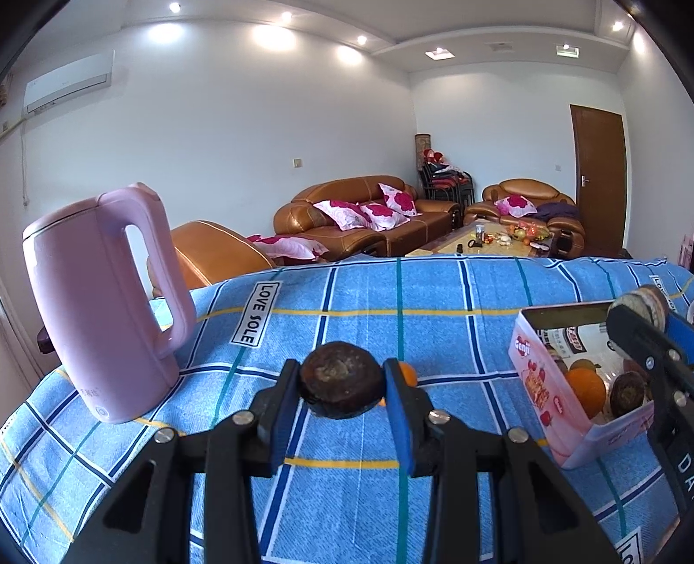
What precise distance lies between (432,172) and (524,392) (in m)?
3.930

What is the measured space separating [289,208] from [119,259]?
7.558 ft

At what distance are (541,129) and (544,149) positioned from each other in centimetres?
31.3

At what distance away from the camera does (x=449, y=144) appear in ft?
12.096

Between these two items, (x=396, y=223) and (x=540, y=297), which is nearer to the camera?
(x=540, y=297)

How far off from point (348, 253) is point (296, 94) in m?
1.892

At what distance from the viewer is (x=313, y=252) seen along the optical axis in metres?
1.411

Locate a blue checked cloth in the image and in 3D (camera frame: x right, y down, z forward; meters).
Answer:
(437,306), at (0.096, 0.025, 0.275)

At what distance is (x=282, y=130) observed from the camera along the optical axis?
229.5 centimetres

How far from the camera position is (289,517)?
0.374 feet

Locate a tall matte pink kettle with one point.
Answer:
(102, 306)

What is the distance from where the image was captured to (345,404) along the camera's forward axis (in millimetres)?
99

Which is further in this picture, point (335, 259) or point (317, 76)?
point (317, 76)

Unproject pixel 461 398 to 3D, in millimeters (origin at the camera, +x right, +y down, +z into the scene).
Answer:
(94, 93, 191)

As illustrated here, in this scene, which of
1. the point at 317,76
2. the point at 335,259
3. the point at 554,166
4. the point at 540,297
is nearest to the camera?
the point at 540,297

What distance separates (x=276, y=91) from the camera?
2.124 meters

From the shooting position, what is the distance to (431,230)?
2625mm

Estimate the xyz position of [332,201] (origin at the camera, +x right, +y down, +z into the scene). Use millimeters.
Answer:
(-128, -709, 2288)

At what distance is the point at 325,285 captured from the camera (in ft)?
1.023
